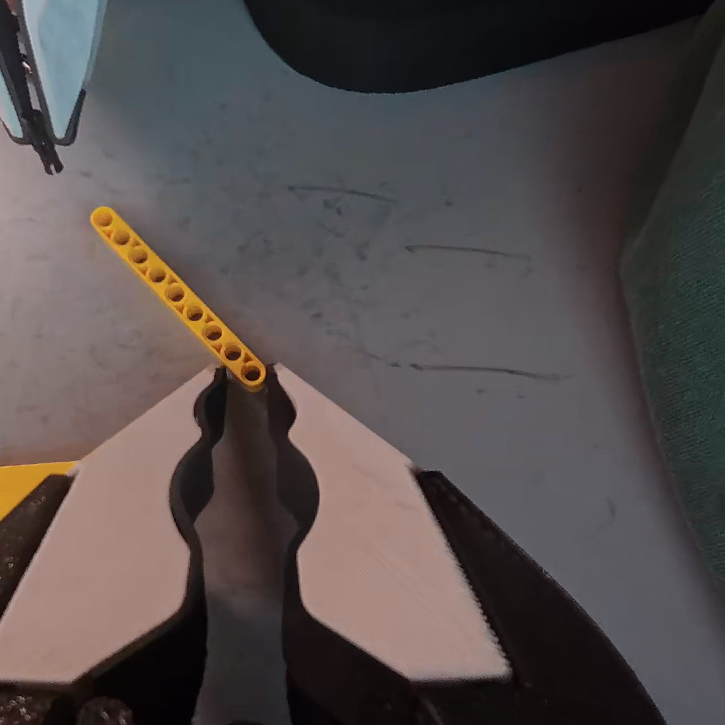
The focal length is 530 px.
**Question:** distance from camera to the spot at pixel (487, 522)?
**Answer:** 0.089 m

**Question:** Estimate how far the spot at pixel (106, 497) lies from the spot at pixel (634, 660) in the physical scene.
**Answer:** 0.143 m

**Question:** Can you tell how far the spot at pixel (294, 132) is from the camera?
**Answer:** 0.178 m

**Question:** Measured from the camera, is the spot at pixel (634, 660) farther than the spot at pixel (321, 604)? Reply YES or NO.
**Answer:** YES

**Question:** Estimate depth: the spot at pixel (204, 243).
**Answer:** 0.162 m

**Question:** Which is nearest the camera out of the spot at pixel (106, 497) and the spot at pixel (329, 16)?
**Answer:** the spot at pixel (106, 497)

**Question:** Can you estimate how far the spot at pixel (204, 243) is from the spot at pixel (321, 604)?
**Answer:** 0.124 m

